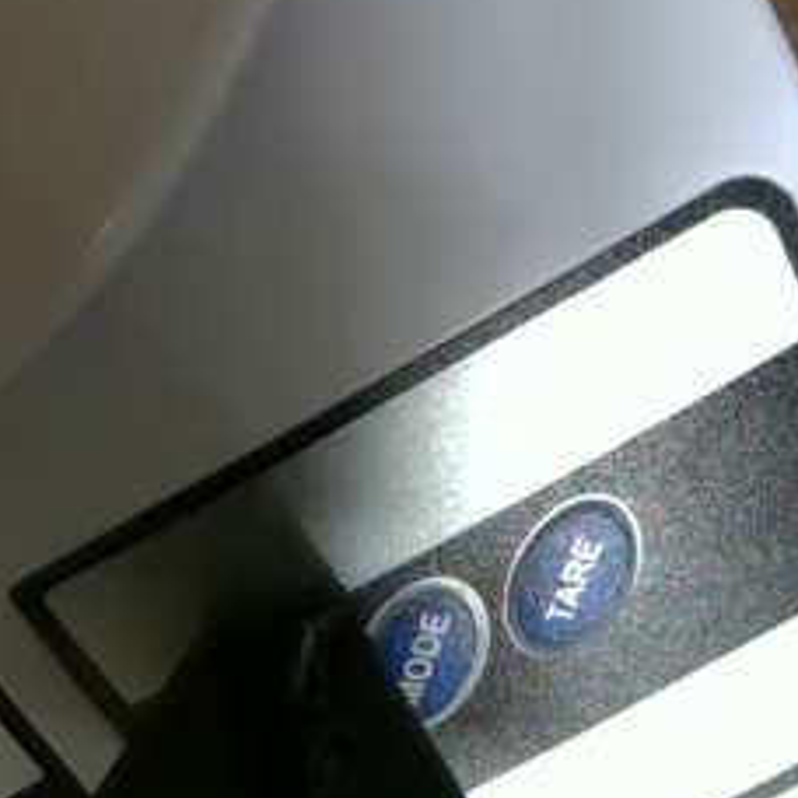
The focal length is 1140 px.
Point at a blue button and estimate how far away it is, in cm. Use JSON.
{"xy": [572, 575], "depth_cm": 9.4}
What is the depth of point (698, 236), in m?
0.087
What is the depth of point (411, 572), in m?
0.092
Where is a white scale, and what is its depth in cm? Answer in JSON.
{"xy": [495, 299], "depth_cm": 8.6}
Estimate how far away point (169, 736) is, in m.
0.073
